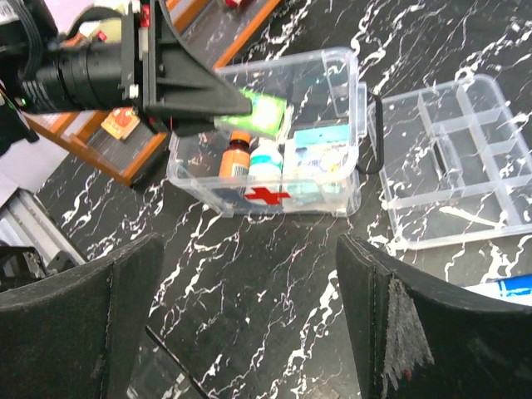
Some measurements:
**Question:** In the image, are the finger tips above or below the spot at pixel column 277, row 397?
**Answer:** The finger tips appear above the spot at pixel column 277, row 397 in the image.

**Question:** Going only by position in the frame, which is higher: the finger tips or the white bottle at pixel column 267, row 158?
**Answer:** The white bottle at pixel column 267, row 158 is higher in the frame.

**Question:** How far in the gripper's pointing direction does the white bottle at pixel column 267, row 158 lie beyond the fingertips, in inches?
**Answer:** About 9.4 in along the axis.

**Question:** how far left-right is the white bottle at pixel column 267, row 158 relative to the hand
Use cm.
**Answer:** Probably 1.3 cm right.

